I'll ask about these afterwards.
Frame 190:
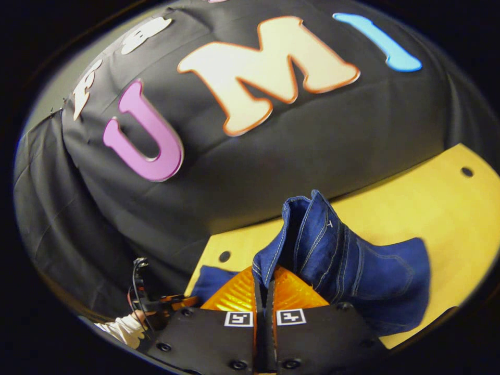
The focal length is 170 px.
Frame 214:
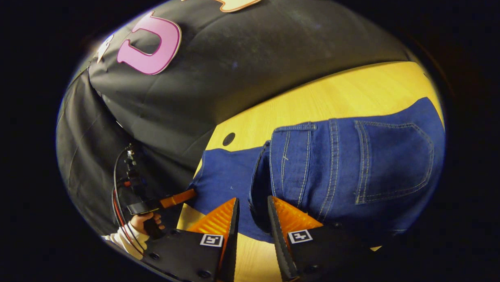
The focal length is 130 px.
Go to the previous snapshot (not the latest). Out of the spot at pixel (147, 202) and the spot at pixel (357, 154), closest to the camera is the spot at pixel (357, 154).
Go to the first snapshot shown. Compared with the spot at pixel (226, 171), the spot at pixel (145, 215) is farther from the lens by 6.6 in.
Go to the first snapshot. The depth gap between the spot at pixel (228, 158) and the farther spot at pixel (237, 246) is 3.9 in.
